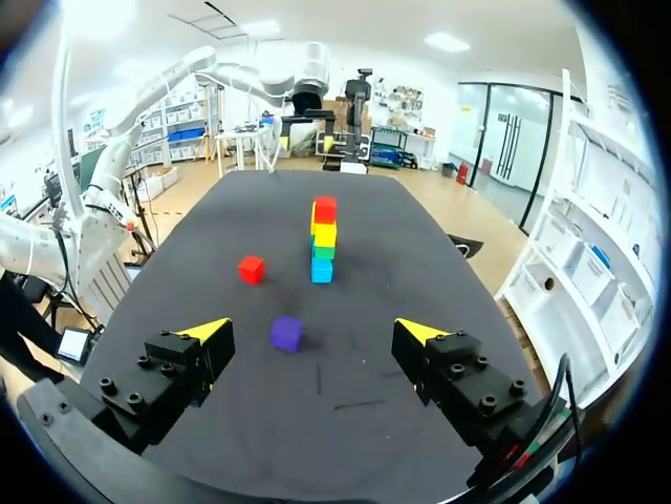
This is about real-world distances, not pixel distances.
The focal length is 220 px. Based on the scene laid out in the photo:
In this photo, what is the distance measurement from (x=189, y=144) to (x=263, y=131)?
9.351 feet

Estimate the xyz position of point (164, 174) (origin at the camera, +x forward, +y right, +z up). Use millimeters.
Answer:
(2835, -2583, 1151)

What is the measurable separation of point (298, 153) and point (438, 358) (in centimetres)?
463.2

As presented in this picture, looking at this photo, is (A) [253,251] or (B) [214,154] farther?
(B) [214,154]

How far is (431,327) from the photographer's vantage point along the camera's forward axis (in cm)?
27.6

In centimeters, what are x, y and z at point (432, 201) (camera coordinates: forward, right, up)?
(283.6, 157.4, 62.4)

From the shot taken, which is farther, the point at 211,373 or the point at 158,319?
the point at 158,319

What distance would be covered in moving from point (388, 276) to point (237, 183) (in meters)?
0.593

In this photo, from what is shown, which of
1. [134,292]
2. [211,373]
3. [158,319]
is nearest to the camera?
[211,373]

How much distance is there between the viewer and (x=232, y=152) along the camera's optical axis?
408.1 centimetres

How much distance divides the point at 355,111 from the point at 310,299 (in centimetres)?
256.2

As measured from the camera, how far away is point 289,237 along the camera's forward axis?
1.458ft

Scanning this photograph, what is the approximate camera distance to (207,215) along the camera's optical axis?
509 mm

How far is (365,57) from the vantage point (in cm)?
317.3

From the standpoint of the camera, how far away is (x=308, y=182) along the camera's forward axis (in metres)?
0.734

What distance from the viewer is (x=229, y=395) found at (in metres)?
0.187

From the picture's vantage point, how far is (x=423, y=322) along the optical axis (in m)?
0.283

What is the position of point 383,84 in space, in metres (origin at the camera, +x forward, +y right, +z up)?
(3.501, 1.244, 3.245)

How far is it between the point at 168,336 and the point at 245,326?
21.7 cm

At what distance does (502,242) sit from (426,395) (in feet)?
9.854

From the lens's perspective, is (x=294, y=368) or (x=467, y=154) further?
(x=467, y=154)

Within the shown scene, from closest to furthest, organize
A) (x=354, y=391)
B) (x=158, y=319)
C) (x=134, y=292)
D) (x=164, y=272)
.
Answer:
(x=354, y=391)
(x=158, y=319)
(x=134, y=292)
(x=164, y=272)

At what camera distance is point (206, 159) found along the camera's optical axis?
3.976 meters
